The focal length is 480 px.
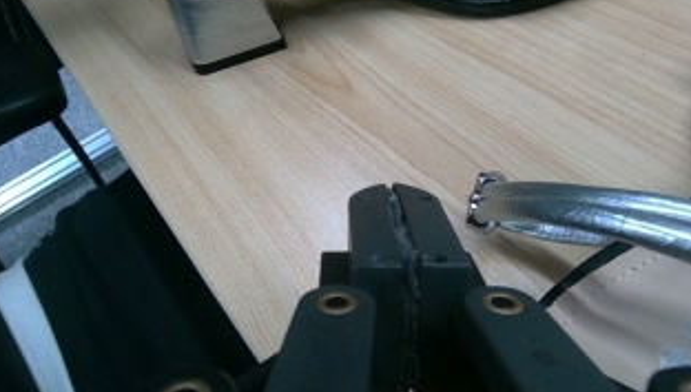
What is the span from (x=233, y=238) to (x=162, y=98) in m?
0.098

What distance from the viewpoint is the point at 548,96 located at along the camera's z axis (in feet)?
0.668

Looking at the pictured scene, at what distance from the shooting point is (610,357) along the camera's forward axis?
0.457 ft

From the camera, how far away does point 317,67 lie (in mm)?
236

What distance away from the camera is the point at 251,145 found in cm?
21.1

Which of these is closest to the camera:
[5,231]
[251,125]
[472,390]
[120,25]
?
[472,390]

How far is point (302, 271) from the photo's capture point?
0.170m

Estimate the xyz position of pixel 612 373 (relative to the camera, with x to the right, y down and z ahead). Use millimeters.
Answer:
(77, 51, 137)

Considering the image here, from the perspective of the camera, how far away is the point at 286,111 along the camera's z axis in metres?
0.220

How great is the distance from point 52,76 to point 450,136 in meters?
0.260

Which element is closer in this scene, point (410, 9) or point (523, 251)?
point (523, 251)

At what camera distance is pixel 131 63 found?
26.1 cm

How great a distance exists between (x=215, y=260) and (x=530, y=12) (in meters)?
0.192

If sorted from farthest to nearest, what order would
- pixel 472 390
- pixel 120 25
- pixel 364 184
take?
1. pixel 120 25
2. pixel 364 184
3. pixel 472 390

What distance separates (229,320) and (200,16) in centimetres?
14.1

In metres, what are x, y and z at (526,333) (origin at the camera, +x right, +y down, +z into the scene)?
(0.023, 0.017, 0.060)

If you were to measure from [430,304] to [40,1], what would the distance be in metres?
0.358

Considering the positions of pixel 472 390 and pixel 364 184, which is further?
pixel 364 184

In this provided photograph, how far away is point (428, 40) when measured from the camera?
23.7 cm

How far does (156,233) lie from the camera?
248mm

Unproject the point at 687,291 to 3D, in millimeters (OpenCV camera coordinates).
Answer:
(106, 30, 148)

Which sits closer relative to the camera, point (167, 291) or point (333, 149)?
point (333, 149)

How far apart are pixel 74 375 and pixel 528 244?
0.654 ft
